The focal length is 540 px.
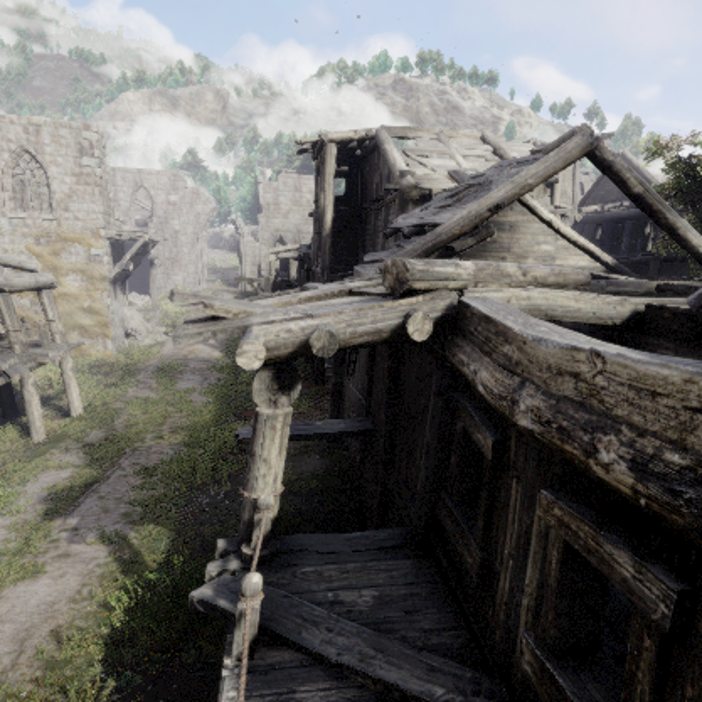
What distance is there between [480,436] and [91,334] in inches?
1087

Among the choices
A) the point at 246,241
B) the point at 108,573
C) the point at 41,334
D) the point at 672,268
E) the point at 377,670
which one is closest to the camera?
the point at 377,670

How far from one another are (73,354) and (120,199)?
86.6ft

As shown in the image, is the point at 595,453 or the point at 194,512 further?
the point at 194,512

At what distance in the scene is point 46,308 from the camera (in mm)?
19068

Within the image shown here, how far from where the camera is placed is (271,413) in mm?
6180

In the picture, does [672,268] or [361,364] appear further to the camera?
[672,268]

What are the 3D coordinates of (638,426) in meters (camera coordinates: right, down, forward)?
(1.59, 0.42, 2.83)

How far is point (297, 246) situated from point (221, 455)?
28340 millimetres

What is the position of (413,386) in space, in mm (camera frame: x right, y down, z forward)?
(923, 525, 7778)

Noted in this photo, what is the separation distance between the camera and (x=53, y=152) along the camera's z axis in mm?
27101

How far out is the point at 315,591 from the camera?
5.73 m

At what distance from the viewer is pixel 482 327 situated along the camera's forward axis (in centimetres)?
529

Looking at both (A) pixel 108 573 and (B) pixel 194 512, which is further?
(B) pixel 194 512

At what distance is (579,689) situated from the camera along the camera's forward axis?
3.21 meters

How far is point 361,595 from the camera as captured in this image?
5659mm

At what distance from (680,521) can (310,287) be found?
7065mm

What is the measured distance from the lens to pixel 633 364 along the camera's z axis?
295 centimetres

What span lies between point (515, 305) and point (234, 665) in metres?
4.76

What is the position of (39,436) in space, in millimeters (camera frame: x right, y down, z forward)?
(-9606, 2710, 17427)

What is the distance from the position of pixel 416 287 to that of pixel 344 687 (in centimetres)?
413

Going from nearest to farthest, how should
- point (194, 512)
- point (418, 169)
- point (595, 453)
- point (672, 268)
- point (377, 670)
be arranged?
point (595, 453), point (377, 670), point (194, 512), point (418, 169), point (672, 268)

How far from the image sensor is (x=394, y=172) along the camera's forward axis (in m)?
19.5
